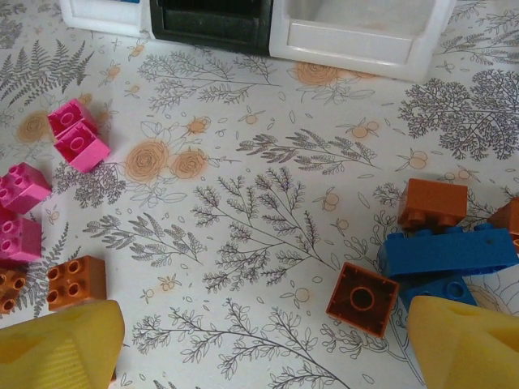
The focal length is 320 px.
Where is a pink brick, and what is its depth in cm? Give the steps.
Location: (24, 186)
Endpoints: (7, 174), (37, 204)
Apparent span = sqrt((37 - 7)^2 + (204 - 174)^2) = 42 px
Actual span ≈ 3.6 cm
Depth = focal length * actual span / apparent span = 320 * 3.6 / 42 = 27.4 cm
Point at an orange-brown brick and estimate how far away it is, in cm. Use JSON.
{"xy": [78, 279], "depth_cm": 22.0}
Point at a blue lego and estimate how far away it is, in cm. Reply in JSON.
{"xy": [483, 250], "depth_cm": 16.5}
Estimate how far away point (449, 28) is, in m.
0.266
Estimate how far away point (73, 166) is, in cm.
26.2
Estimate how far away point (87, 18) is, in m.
0.323
